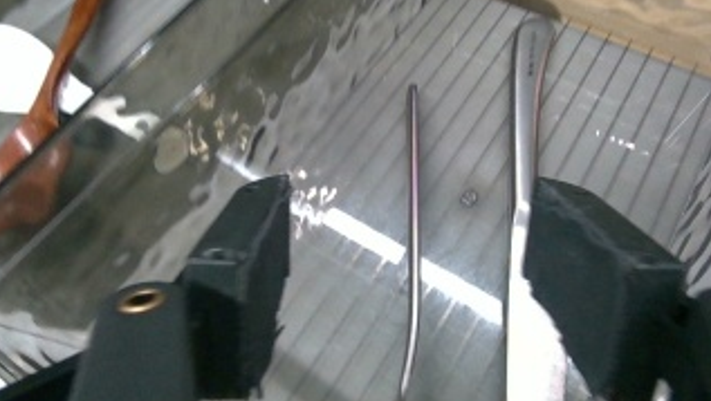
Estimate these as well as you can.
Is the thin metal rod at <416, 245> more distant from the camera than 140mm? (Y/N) Y
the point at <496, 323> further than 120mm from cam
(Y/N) Y
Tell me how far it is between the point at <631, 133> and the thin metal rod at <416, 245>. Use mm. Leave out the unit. 108
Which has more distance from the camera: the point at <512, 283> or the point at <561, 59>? point at <561, 59>
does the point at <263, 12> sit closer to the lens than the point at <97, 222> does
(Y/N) N
